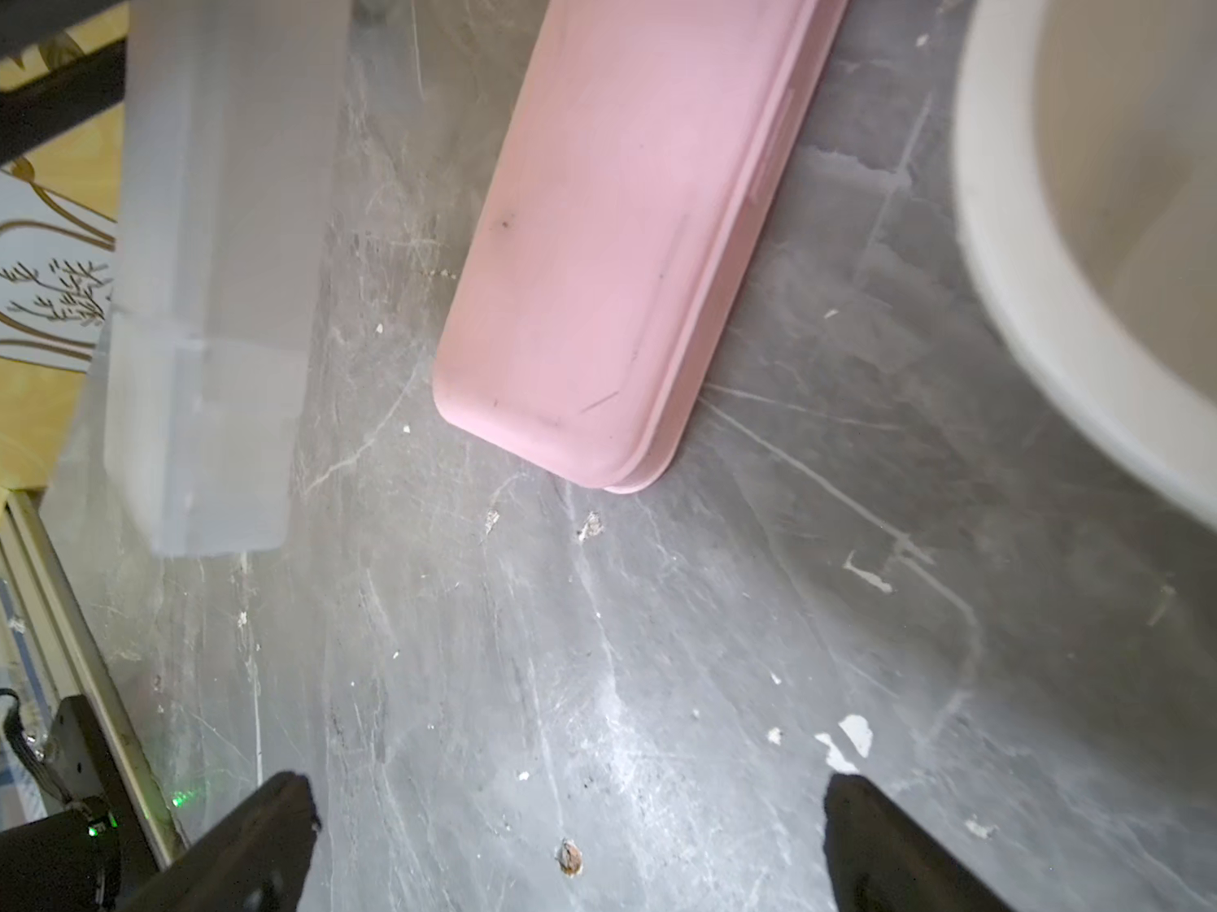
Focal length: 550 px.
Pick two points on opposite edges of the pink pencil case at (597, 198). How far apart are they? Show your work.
Actual size ≈ 9.1 cm
Opposite edges: (498, 161), (750, 256)
Size in pixels = √((750 − 498)² + (256 − 161)²) = 269 px
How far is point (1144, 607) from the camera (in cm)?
12.4
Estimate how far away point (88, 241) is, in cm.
40.6
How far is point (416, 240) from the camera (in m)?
0.252
